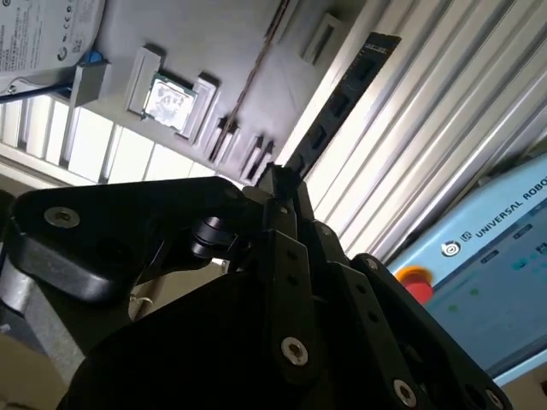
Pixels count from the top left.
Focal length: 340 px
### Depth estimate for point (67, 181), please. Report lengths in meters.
The camera is 0.336 m from point (67, 181).

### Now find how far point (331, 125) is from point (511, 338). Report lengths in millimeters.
About 377 mm, straight-line.

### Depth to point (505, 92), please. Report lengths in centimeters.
27.5 cm or so.

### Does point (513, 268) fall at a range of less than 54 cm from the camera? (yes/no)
Yes.

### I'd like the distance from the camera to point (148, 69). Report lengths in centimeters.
That's 26.6 cm.

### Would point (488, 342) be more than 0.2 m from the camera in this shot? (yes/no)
Yes.

